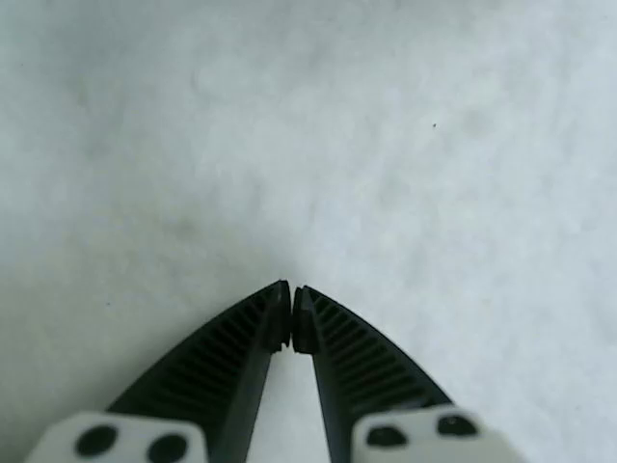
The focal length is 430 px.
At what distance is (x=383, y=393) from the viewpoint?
0.284 ft

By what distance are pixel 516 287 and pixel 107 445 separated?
12.2 centimetres

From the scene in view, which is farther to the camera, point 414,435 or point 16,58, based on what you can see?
point 16,58

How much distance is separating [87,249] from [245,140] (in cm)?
5.8

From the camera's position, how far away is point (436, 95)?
14.3 cm

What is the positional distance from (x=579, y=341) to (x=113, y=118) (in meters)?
0.165

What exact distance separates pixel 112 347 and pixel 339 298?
2.75 inches

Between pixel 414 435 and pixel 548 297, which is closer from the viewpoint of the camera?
pixel 414 435

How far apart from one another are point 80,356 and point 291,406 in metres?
0.064

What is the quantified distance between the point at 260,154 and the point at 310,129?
18 mm

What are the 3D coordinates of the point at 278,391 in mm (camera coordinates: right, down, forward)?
(-12, 49, 133)

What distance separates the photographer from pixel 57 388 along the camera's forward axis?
0.419ft

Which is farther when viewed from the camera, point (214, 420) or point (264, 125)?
point (264, 125)

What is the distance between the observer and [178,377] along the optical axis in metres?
0.090

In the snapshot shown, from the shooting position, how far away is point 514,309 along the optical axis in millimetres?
141

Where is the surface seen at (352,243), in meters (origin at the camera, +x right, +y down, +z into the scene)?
(0.011, 0.004, 0.138)

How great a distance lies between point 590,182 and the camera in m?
0.145

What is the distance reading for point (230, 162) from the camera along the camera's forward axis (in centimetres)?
13.7

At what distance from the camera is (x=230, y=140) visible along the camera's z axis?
138mm

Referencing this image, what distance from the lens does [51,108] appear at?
0.134 metres

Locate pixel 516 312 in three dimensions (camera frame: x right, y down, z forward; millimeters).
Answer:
(64, 26, 141)
